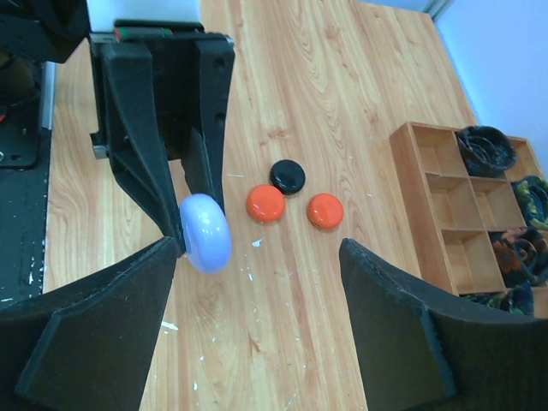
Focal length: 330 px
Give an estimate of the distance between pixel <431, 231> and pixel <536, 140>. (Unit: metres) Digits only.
0.309
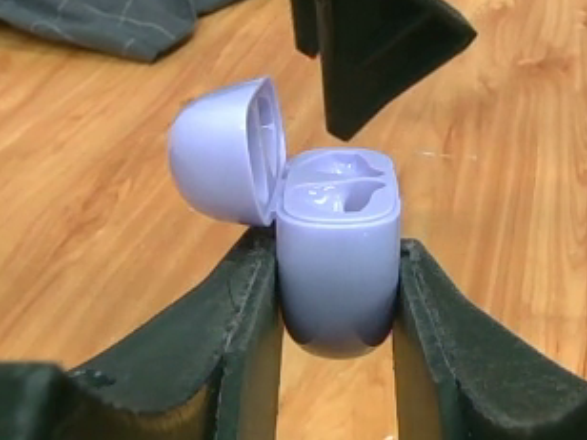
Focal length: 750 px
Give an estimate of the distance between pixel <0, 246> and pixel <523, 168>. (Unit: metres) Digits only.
0.324
